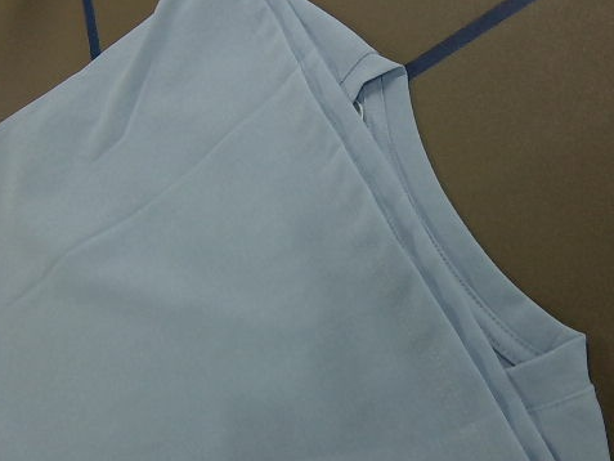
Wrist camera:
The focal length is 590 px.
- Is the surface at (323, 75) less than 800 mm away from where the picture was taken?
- Yes.
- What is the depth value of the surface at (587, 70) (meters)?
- Around 0.259 m.
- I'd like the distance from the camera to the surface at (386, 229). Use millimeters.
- About 285 mm from the camera.
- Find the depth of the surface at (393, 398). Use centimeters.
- Depth: 26.1 cm.
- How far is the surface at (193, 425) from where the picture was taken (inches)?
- Roughly 12.4 in from the viewpoint.
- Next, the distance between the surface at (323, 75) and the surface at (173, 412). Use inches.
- I'd say 8.0 in.
